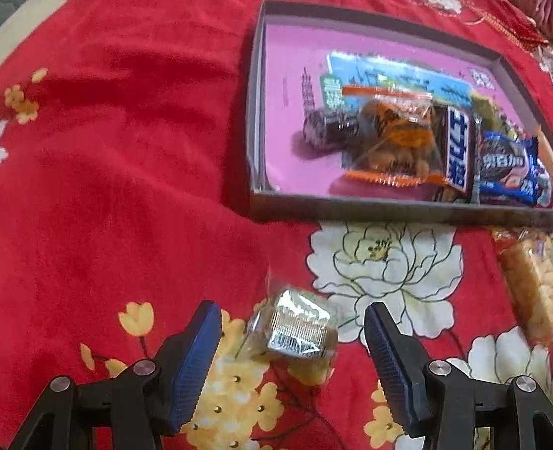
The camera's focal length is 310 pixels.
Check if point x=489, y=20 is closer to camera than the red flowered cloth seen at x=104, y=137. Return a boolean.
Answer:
false
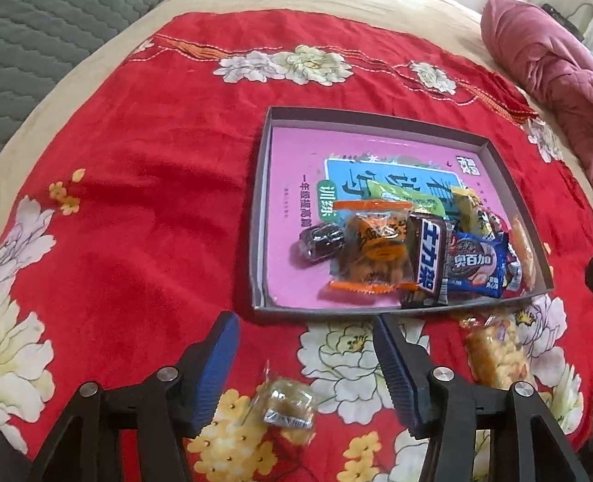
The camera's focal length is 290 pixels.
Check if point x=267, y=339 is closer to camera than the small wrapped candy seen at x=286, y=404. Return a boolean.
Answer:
false
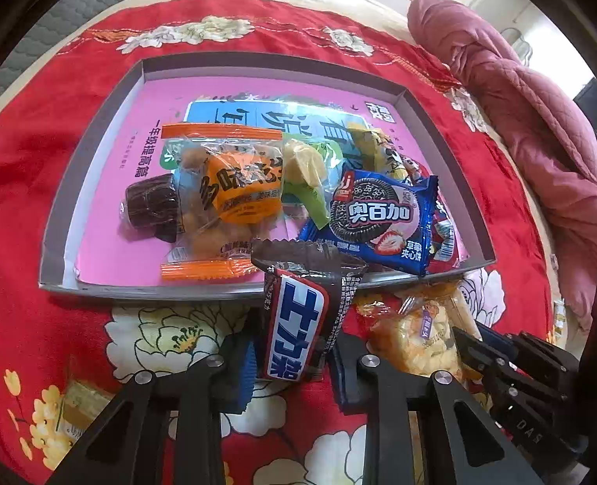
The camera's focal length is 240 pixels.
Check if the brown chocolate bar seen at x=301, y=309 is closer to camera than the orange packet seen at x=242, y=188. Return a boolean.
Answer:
true
